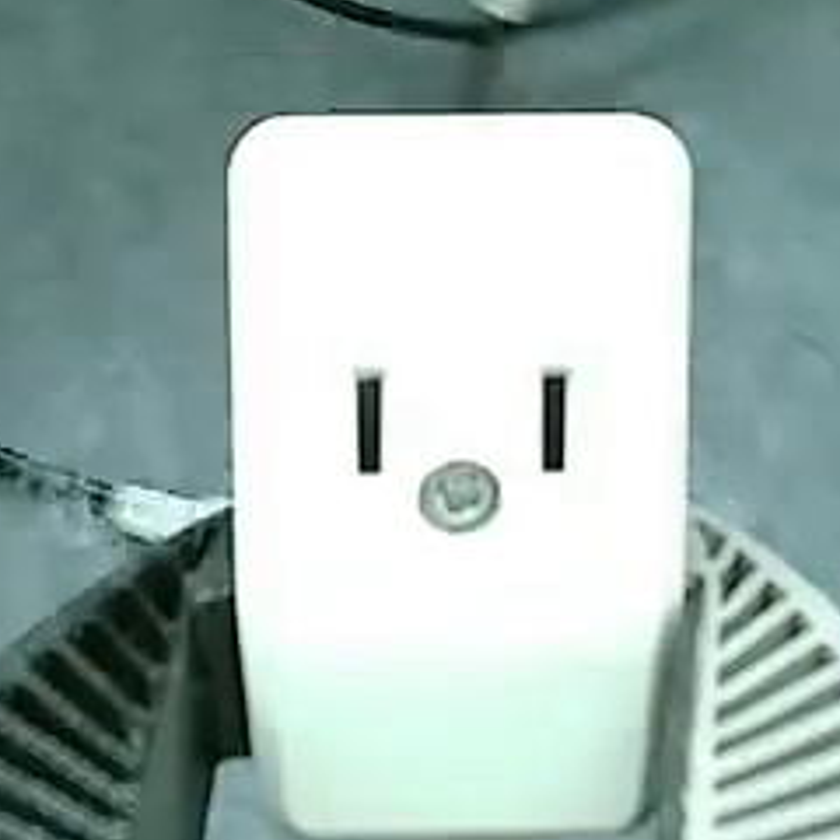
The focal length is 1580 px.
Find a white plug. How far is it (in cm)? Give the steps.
Location: (456, 285)
Edge pixels: (236, 525), (684, 525)
Span in the image = 684 - 236 = 448 px
Physical span ≈ 3.2 cm
Depth = focal length · physical span / span in the image = 1580 · 3.2 / 448 = 11.3 cm
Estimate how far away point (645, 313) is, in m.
0.110
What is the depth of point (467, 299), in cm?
11.0
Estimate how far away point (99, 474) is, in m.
0.325
